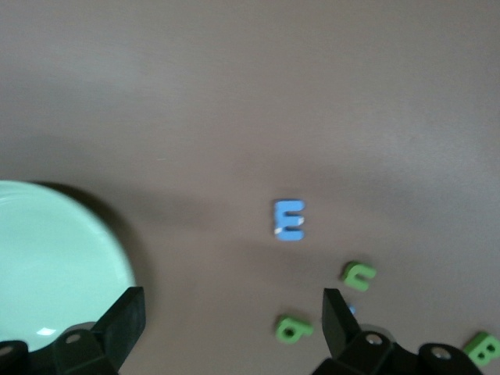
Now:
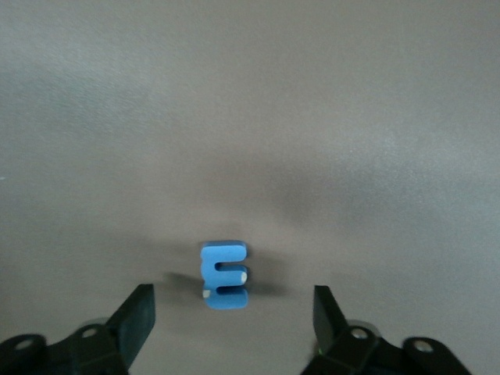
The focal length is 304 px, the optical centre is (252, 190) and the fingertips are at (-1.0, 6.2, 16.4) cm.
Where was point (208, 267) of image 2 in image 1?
[280, 214]
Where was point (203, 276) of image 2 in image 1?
[276, 219]
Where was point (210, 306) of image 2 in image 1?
[279, 239]
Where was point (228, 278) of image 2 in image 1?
[292, 221]
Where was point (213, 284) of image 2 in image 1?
[282, 224]
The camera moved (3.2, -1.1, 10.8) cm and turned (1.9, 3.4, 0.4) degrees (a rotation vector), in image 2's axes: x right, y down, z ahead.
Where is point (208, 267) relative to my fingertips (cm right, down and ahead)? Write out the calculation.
In image 1: (280, 214)
Lens distortion: small
Corrected for the turn = (280, 214) rotated by (-1.9, -3.4, -0.4) degrees = (262, 224)
Shift in x = 262 - 208 = 54 px
Pixels from centre = 262 - 252 = 10 px
Depth = (focal length * move right - pixels from centre * move ahead) / shift = (304 * 3.2 - 10 * 10.8) / 54 = (972.8 - 108) / 54 = 864.8 / 54 = 16.0 cm
Right of the camera = (x - centre x) * depth / focal length = (208 - 252) * 16.0 / 304 = -2.3 cm
Down from the camera = (y - centre y) * depth / focal length = (267 - 190) * 16.0 / 304 = 4.1 cm
Offset = (right, down, depth) - fingertips = (-2.3, 4.1, 16.0) - (-1.0, 6.2, 16.4) = (-1.3, -2.1, -0.4) cm
Between the fingers? no
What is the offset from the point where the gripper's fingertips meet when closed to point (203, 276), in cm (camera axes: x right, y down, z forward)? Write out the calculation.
In image 1: (276, 219)
Lens distortion: small
Corrected for the turn = (276, 219) rotated by (-1.9, -3.4, -0.4) degrees = (258, 229)
Shift in x = 258 - 203 = 55 px
Pixels from centre = 258 - 252 = 6 px
Depth = (focal length * move right - pixels from centre * move ahead) / shift = (304 * 3.2 - 6 * 10.8) / 55 = (972.8 - 64.8) / 55 = 908 / 55 = 16.5 cm
Right of the camera = (x - centre x) * depth / focal length = (203 - 252) * 16.5 / 304 = -2.7 cm
Down from the camera = (y - centre y) * depth / focal length = (276 - 190) * 16.5 / 304 = 4.7 cm
Offset = (right, down, depth) - fingertips = (-2.7, 4.7, 16.5) - (-1.0, 6.2, 16.4) = (-1.7, -1.5, 0.1) cm
Between the fingers? maybe
